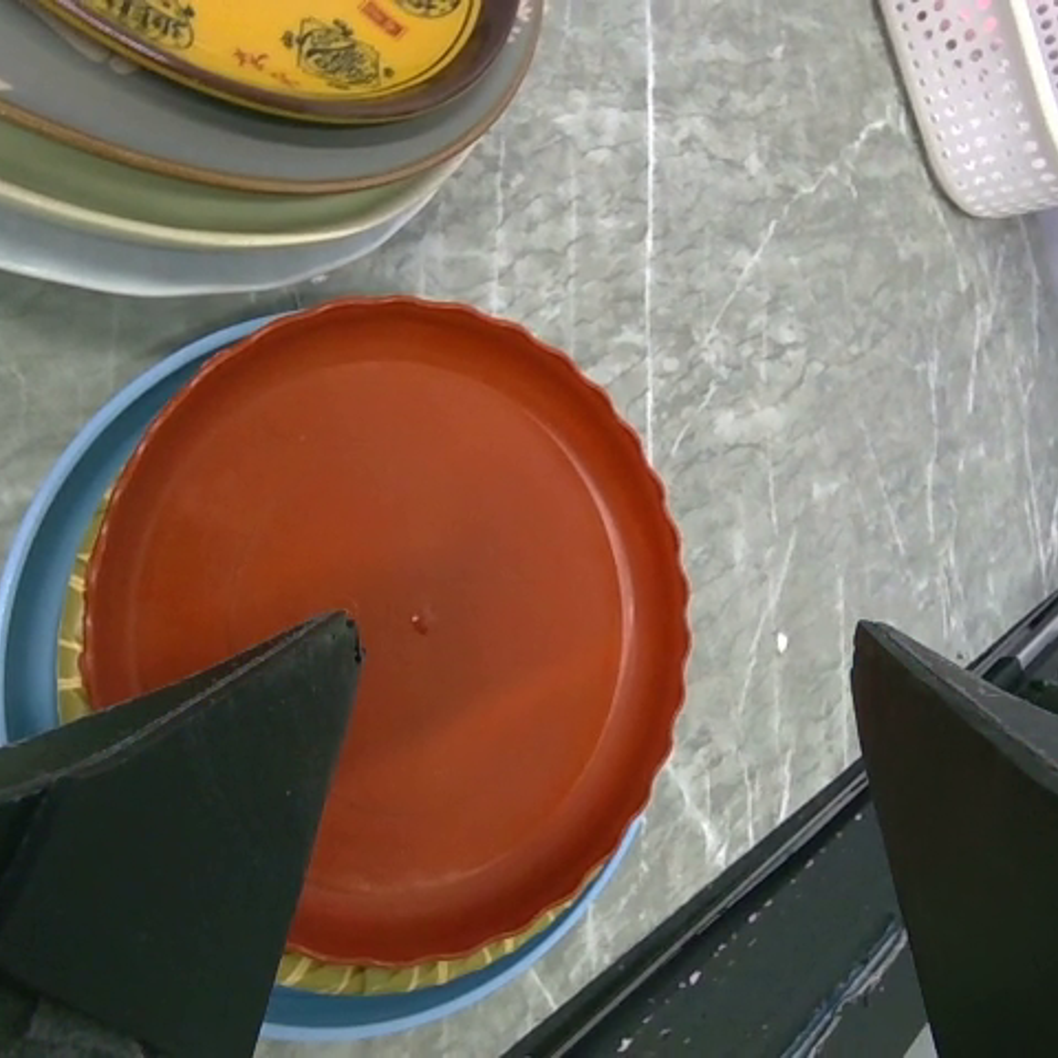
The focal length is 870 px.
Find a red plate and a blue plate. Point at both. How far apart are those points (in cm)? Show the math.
Red plate: at (397, 461), depth ≈ 24.1 cm
Blue plate: at (29, 600), depth ≈ 18.6 cm
Gap across the image ≈ 7.4 cm
Depth gap = 24.1 - 18.6 = 5.5 cm
Total distance = sqrt(gap across the image^2 + depth gap^2) = sqrt(7.4^2 + 5.5^2) = 9.2 cm
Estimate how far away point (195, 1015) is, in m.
0.097
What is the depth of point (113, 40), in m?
0.159
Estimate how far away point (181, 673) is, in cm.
19.8
